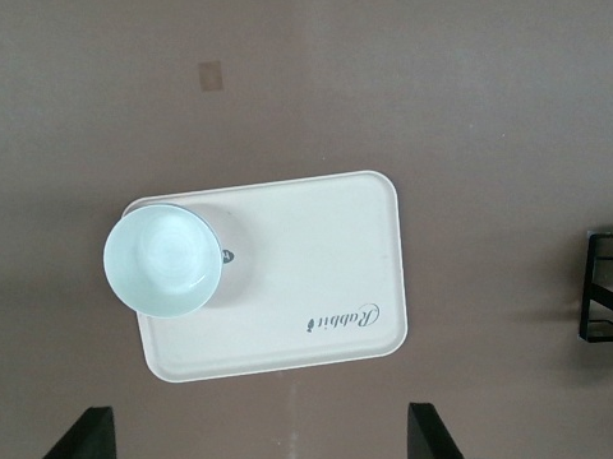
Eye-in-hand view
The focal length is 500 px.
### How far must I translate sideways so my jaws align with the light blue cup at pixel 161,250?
13.7 centimetres to the left, roughly.

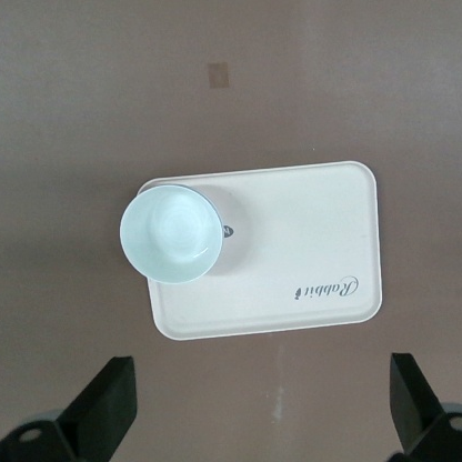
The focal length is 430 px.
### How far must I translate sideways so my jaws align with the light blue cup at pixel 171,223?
14.3 centimetres to the left, roughly.

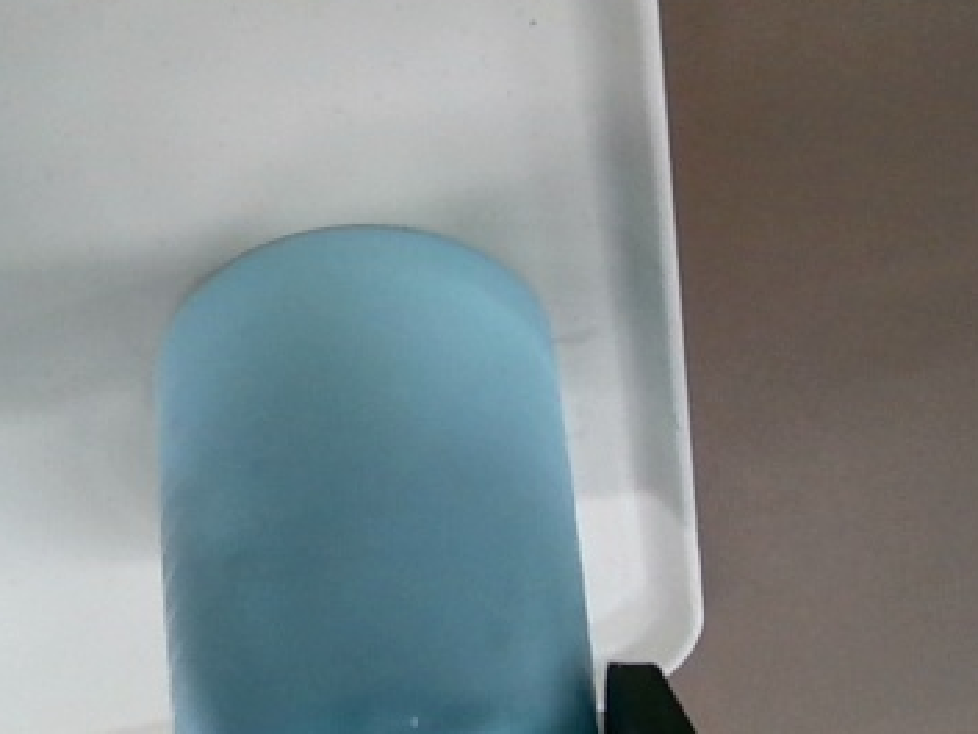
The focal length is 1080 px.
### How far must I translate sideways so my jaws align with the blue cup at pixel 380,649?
1.3 centimetres to the right, roughly.

